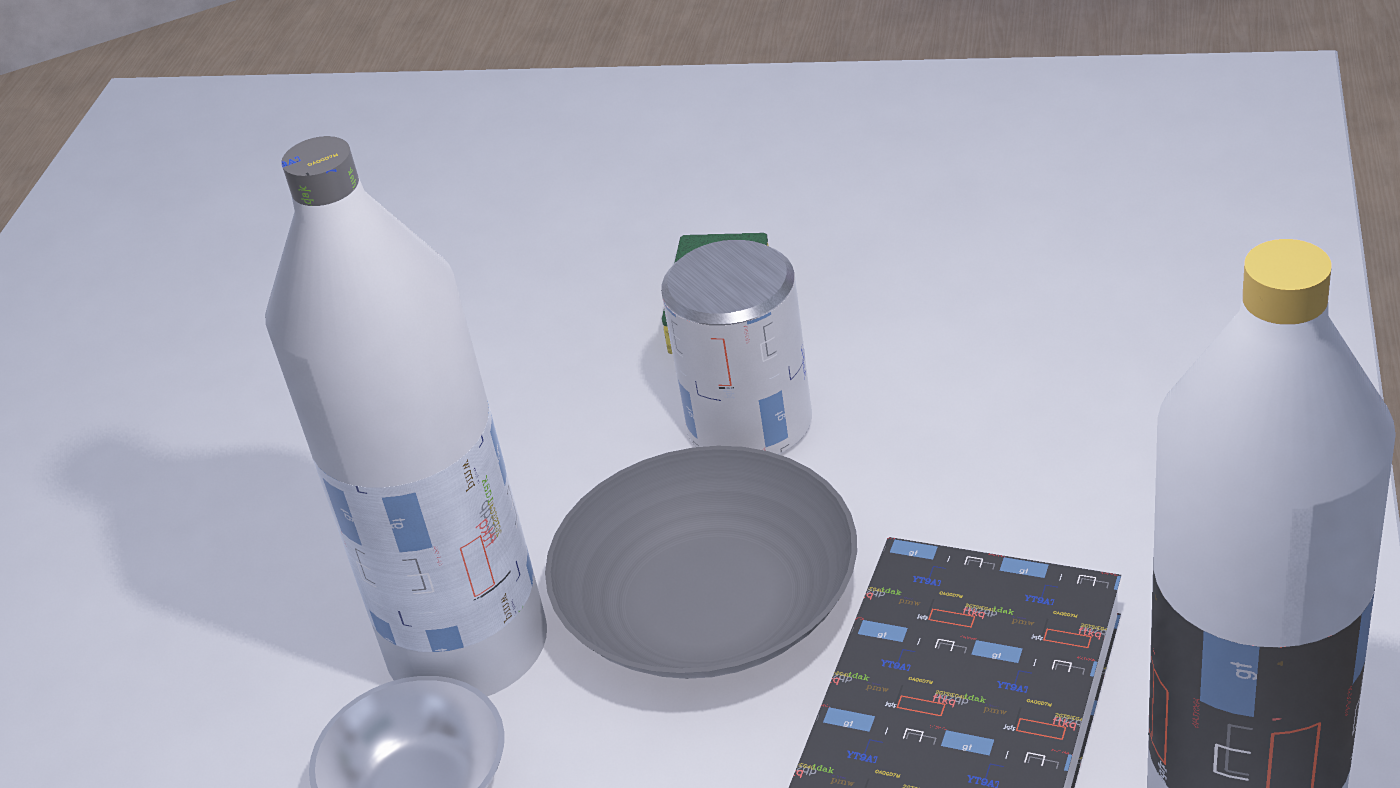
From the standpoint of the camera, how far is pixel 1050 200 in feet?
4.16

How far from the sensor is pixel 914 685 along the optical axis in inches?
36.95

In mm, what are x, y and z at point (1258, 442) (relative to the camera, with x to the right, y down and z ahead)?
(205, 18, 715)

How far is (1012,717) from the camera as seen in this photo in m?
0.92

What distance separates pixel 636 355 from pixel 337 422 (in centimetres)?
34.5

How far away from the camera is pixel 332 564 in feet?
3.60

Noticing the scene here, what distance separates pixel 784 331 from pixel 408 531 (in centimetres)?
25.2

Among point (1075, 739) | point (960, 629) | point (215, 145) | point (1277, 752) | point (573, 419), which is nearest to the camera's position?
point (1277, 752)

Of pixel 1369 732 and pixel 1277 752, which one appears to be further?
pixel 1369 732

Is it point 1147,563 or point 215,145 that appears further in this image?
point 215,145

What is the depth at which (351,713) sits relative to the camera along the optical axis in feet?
3.21

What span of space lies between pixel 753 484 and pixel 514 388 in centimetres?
19.8

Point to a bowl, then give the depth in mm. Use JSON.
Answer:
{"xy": [701, 561], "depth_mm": 1056}

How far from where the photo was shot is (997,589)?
978 millimetres

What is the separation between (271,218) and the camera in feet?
4.50

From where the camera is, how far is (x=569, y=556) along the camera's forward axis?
1038mm

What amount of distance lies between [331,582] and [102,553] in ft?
0.48

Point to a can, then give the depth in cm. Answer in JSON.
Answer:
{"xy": [738, 346], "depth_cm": 105.5}

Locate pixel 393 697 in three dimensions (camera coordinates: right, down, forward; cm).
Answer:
(-15.5, 15.4, 98.7)
